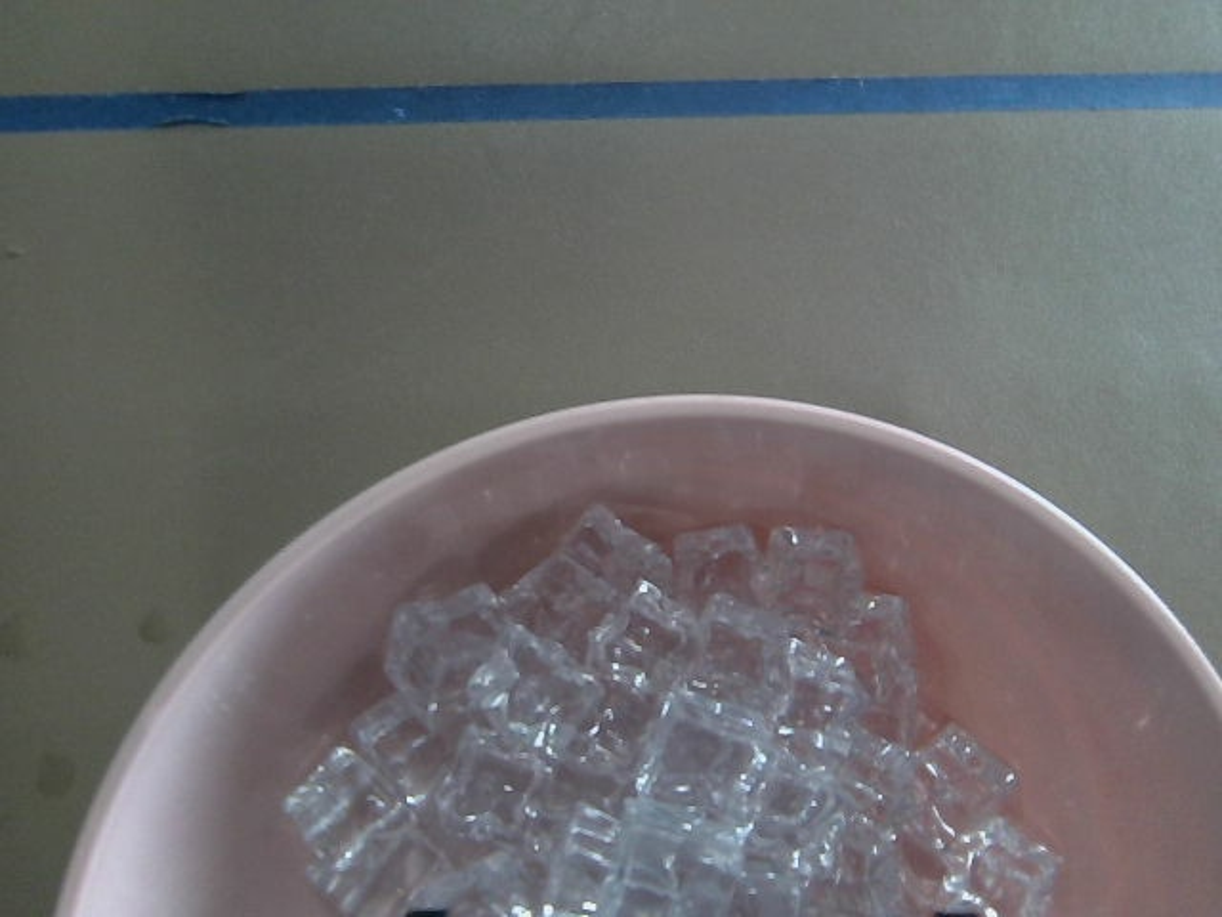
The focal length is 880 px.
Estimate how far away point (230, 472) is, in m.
0.23
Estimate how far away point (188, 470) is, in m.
0.23
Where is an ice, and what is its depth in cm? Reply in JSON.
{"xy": [715, 558], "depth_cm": 20.2}
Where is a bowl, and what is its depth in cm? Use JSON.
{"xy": [1051, 650], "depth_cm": 17.2}
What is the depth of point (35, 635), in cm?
23.0
